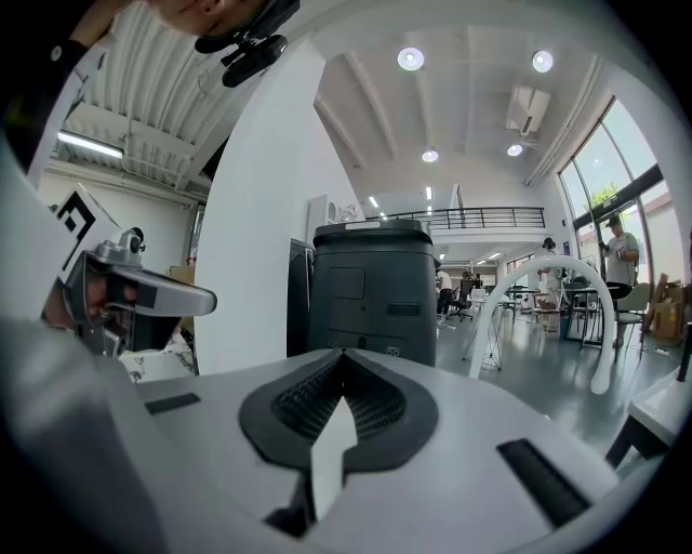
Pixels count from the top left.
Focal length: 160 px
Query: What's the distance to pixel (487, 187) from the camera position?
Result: Roughly 3833 millimetres from the viewpoint.
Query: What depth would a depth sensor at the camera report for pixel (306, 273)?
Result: Roughly 1042 millimetres.
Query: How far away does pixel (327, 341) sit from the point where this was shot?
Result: Roughly 641 millimetres.
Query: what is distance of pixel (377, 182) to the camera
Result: 5447 millimetres or so.
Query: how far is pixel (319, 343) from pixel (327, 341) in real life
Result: approx 40 millimetres
